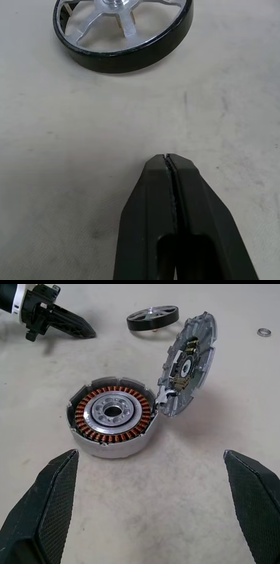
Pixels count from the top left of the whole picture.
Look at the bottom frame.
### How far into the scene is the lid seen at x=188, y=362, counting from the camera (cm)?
20.2

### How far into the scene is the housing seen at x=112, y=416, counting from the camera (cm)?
22.3

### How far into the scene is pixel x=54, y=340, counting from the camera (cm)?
35.0

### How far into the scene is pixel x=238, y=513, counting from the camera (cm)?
9.4

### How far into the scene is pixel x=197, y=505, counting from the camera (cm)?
19.4

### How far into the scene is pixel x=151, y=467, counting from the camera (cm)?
21.6

